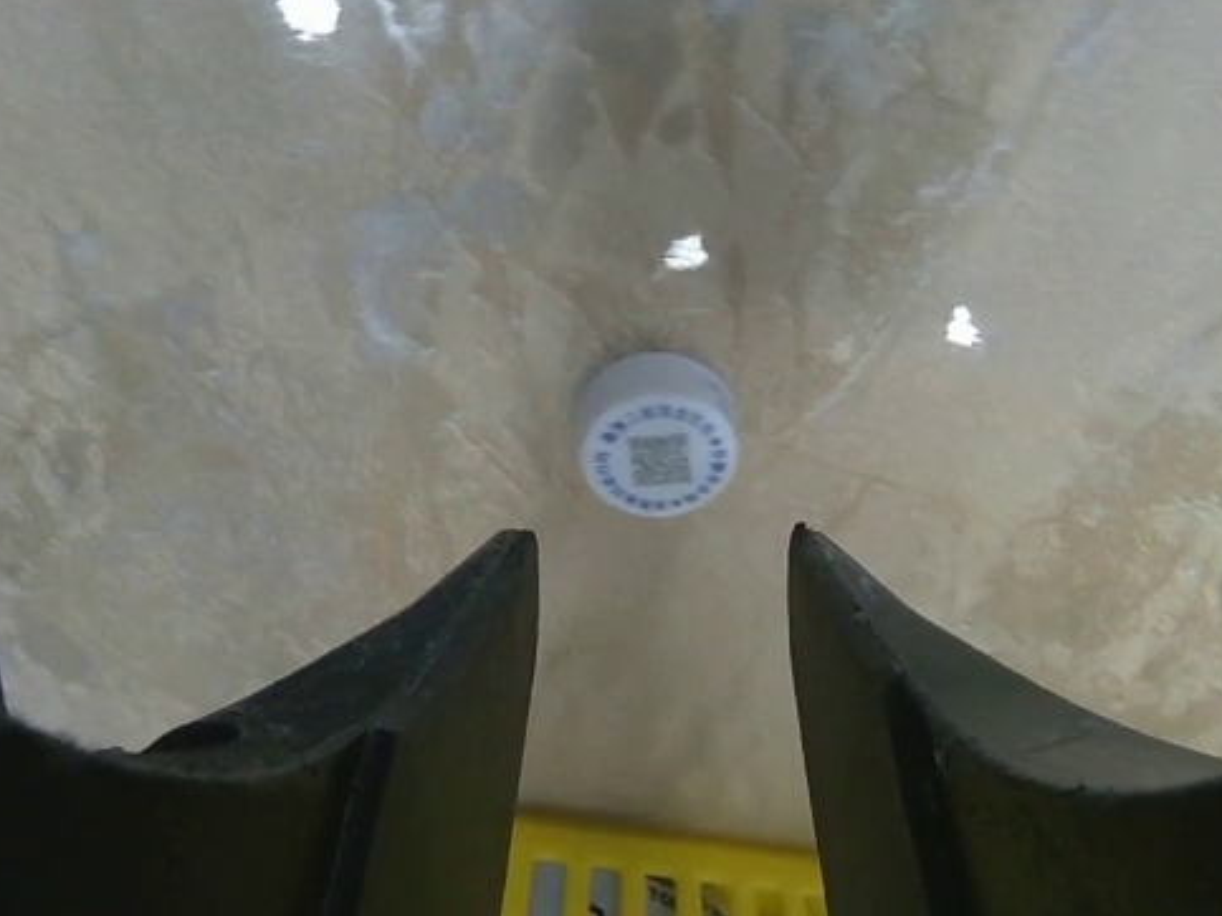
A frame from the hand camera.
How wide do my fingers need to spread to hold the white cap? Tell me briefly.
2.8 cm
Estimate how far from the lens the white cap is. Answer in a sentence.
I'd estimate 18.1 cm.
